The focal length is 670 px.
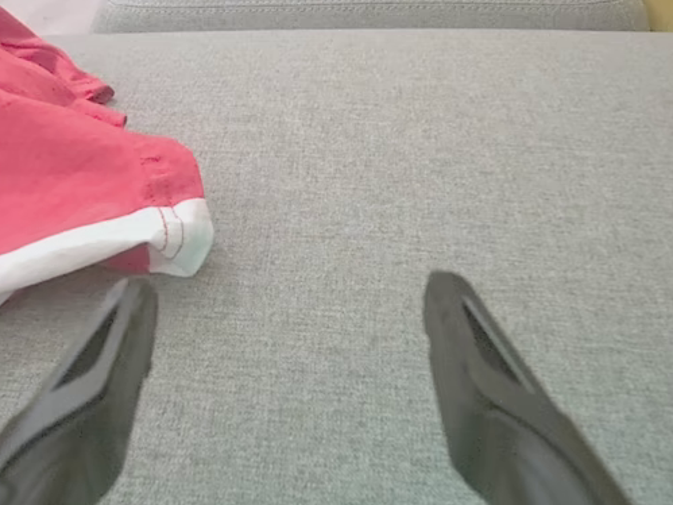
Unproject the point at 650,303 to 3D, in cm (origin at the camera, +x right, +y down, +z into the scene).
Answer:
(9.9, 1.6, 21.9)

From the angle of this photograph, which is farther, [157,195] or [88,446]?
[157,195]

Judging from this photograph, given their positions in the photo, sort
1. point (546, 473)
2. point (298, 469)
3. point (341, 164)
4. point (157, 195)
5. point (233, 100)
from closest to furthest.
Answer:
point (546, 473)
point (298, 469)
point (157, 195)
point (341, 164)
point (233, 100)

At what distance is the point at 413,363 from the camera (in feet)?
0.652

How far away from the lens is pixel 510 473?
0.078 meters

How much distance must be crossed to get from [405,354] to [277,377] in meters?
0.039

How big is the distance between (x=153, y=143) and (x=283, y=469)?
0.115 meters

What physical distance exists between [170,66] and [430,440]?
0.272 metres

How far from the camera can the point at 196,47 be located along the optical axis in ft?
1.326

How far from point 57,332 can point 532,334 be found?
0.148 meters

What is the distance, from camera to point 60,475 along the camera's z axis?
0.241 ft

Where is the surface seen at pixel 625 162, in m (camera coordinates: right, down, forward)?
(0.118, -0.037, 0.282)

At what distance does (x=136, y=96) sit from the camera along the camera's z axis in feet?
1.093

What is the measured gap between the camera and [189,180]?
216 mm

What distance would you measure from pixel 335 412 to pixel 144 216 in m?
0.083

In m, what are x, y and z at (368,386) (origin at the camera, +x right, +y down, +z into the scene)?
(0.009, 0.039, 0.193)

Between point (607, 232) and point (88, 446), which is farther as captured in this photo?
point (607, 232)

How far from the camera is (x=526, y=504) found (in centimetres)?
7.4

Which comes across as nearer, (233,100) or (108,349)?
(108,349)

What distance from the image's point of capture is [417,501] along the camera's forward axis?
0.555 ft

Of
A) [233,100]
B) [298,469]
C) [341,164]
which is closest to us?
[298,469]

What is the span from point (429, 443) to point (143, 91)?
24.0 centimetres

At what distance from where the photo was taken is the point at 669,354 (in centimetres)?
20.4
